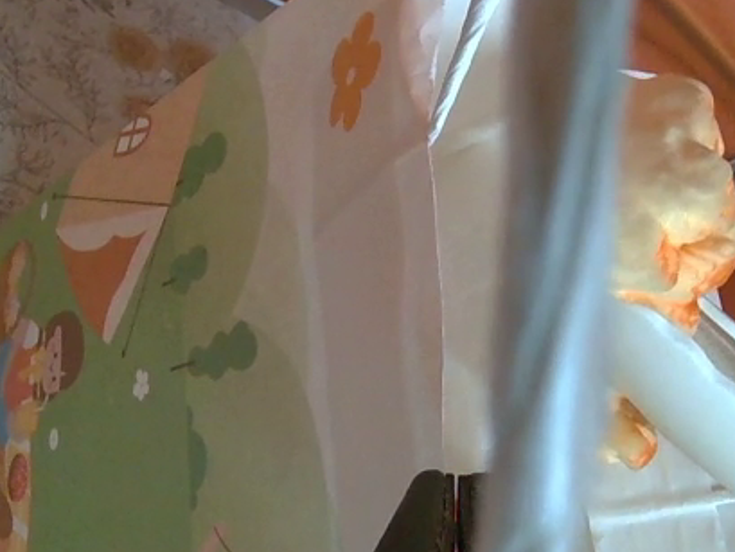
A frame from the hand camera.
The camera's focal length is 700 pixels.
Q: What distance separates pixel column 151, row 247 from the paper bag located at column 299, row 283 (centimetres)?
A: ~7.0 centimeters.
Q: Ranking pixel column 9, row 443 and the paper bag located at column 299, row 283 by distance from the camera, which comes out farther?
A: Pixel column 9, row 443.
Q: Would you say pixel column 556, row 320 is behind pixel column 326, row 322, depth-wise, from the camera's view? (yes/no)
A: No.
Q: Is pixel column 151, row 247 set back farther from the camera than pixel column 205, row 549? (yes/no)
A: Yes.
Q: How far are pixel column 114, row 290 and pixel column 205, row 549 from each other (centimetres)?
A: ~8.9 centimeters.
